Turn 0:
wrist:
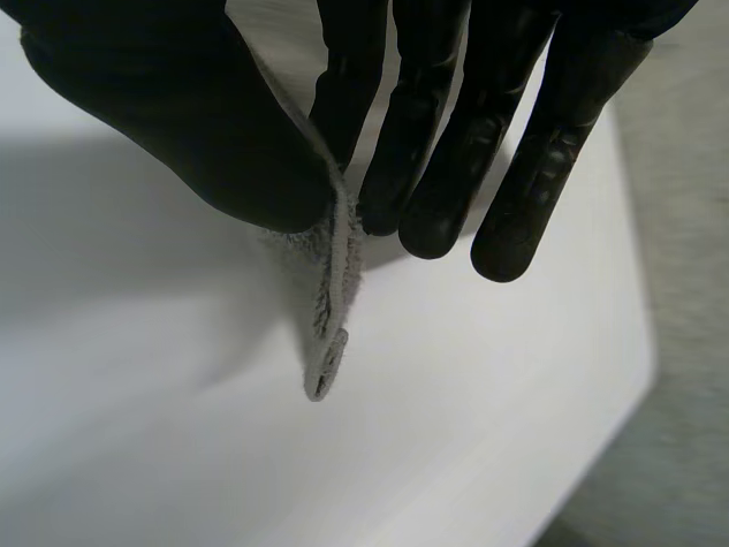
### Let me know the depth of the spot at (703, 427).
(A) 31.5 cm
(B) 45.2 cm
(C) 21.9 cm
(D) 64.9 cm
D

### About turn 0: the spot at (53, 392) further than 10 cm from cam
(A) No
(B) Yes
B

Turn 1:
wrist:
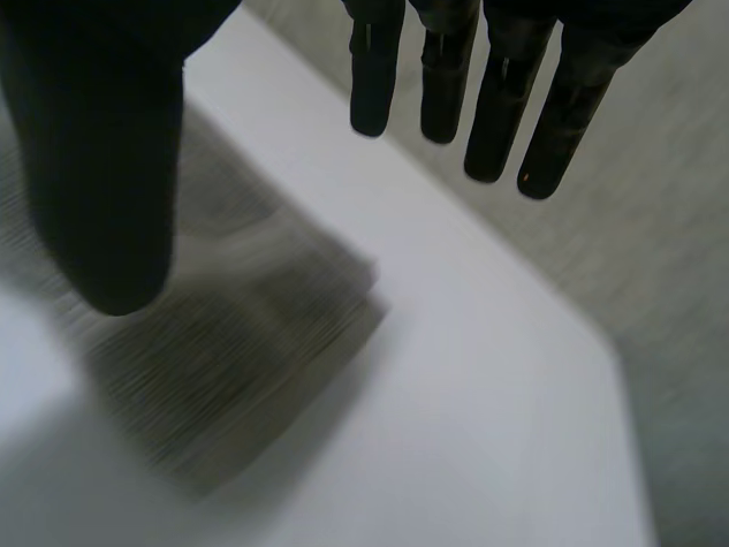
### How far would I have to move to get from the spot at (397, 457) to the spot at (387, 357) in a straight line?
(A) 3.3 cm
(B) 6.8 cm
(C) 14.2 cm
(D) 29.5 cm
B

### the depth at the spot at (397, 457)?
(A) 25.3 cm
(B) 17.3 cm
A

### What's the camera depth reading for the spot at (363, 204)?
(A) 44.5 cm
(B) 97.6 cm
A

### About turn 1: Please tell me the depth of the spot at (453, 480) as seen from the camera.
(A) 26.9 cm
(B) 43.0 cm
A

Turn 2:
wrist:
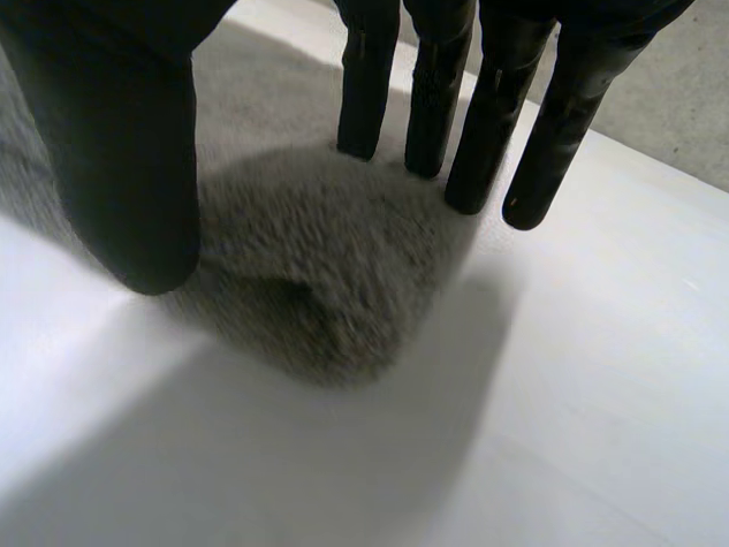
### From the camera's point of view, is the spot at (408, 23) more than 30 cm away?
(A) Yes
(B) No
A

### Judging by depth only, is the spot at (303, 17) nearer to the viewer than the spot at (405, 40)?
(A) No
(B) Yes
B

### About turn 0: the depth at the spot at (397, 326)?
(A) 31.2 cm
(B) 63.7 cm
A

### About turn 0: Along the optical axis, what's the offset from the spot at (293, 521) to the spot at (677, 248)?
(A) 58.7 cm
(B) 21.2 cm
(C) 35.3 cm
C

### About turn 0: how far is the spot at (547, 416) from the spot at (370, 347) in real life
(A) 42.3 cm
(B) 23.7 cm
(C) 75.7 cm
B

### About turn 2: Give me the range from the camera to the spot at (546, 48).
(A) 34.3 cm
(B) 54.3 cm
B

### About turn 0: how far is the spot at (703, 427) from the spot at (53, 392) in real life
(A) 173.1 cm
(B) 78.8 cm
B

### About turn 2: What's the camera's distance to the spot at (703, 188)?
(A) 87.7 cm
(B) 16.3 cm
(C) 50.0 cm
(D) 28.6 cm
C

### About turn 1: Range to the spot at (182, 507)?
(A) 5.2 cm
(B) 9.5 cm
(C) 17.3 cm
C

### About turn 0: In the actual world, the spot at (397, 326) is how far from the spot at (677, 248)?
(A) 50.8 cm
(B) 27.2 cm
A

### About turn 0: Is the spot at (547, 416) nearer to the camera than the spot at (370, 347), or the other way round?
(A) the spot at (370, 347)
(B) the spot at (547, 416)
A

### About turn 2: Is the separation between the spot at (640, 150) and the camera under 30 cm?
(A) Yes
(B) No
B

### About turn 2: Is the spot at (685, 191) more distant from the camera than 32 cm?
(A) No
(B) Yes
B

